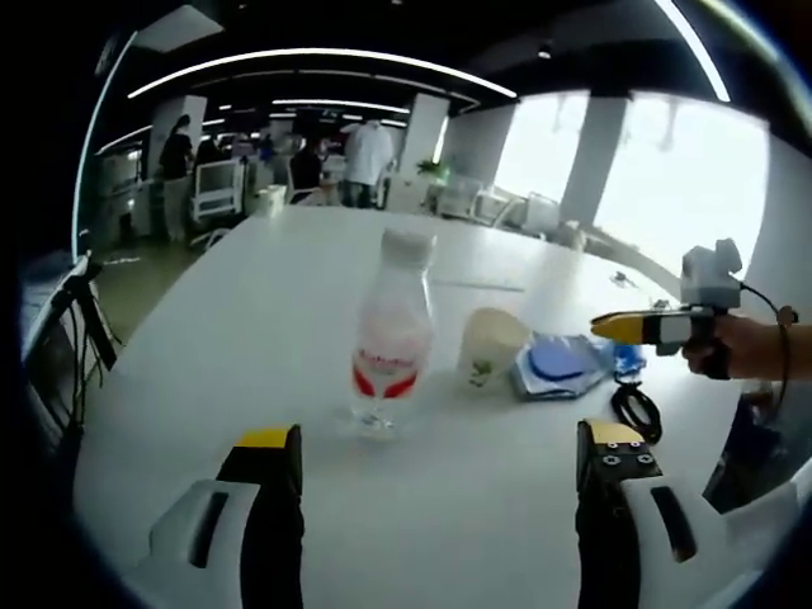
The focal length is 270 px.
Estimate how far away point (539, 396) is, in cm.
30.3
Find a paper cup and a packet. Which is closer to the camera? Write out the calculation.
Paper cup: at (490, 347), depth ≈ 25.3 cm
Packet: at (558, 366), depth ≈ 35.2 cm
Compare the depths: 25.3 < 35.2
Answer: paper cup
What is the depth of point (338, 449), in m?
0.199
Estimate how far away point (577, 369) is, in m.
0.356
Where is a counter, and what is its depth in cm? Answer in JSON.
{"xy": [254, 317], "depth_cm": 31.1}
